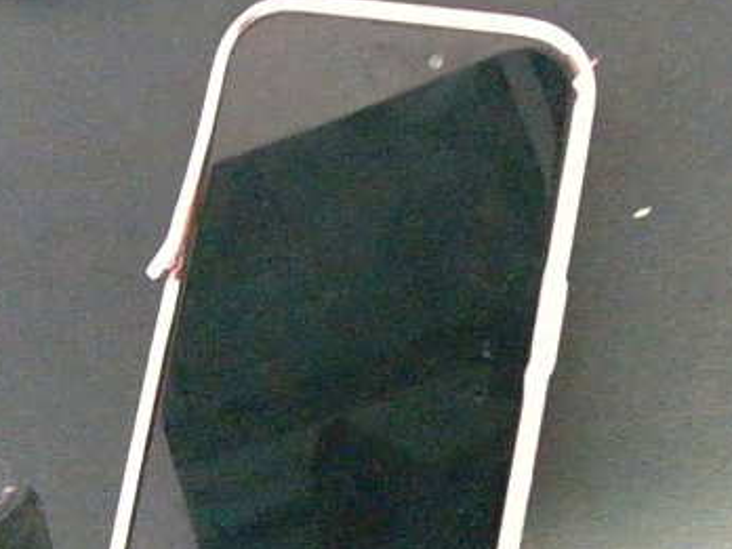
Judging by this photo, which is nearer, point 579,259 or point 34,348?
point 579,259

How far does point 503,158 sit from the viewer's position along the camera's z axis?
0.511 ft

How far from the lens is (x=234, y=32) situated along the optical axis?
6.76 inches

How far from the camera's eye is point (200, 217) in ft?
0.555

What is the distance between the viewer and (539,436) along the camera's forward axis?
0.516ft

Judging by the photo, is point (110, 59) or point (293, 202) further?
point (110, 59)

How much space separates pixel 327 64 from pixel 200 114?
32 mm

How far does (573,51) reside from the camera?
15.5 centimetres

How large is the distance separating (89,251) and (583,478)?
0.113 metres

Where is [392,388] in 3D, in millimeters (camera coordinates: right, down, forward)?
(5, 21, 156)

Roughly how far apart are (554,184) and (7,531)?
0.107 m

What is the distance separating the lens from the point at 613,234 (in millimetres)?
159

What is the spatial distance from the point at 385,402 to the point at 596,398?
0.040m

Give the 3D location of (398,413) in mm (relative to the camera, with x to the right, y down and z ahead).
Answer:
(6, 26, 155)

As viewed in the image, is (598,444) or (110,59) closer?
(598,444)

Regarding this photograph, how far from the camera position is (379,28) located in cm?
16.4

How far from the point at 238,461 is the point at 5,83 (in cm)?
10.2

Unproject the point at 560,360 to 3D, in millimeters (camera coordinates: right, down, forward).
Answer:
(38, 17, 158)

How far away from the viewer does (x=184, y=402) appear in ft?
0.542

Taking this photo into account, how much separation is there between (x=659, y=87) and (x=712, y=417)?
65 millimetres

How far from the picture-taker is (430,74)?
161 mm
